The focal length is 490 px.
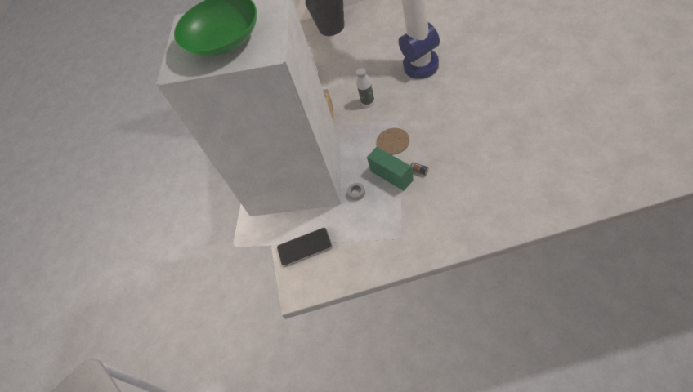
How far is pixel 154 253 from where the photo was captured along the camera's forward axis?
230.7 cm

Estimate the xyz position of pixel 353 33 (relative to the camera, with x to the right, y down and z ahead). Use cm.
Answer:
(2.6, -61.2, 183.4)

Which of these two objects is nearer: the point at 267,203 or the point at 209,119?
the point at 209,119

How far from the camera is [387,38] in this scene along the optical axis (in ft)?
5.833

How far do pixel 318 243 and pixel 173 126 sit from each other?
68.71 inches

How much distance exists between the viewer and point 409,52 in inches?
61.50

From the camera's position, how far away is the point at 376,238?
1.341 metres

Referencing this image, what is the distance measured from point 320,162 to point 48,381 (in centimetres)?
167.5

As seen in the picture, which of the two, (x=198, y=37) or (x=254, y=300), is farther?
(x=254, y=300)

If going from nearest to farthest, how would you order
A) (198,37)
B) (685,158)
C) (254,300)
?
(198,37)
(685,158)
(254,300)

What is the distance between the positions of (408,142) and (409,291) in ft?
2.356

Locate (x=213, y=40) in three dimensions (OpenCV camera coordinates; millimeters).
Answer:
(-288, -338, 1061)

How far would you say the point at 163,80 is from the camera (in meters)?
1.027

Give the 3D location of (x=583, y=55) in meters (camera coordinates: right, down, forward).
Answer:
(0.752, -0.444, 1.548)

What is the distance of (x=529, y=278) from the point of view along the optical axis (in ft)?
6.197

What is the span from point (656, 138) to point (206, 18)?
121.0 cm

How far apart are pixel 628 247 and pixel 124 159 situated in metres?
2.478

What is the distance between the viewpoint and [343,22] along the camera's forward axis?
6.040ft

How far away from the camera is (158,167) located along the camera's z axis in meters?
2.613

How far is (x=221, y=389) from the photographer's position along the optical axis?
1.890 m

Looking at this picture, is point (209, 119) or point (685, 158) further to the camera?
point (685, 158)

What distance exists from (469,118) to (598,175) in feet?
1.310

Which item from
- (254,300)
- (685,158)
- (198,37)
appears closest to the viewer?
(198,37)
